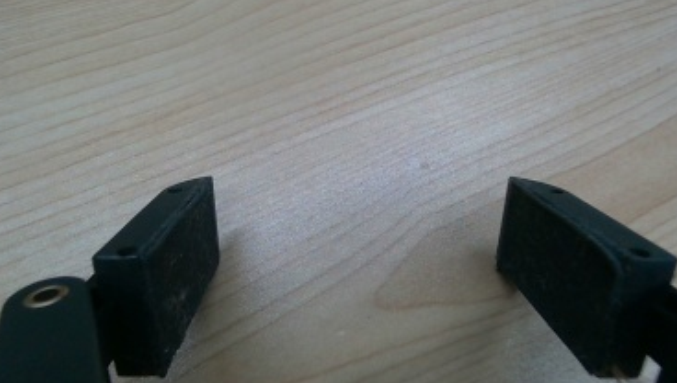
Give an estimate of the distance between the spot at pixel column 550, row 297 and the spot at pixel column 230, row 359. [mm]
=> 77
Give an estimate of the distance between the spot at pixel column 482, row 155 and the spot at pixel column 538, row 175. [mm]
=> 20
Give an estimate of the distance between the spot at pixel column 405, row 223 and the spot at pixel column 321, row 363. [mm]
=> 50
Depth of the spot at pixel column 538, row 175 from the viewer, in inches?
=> 5.6
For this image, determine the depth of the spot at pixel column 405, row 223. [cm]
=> 13.0
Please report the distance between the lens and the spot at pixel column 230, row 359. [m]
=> 0.103
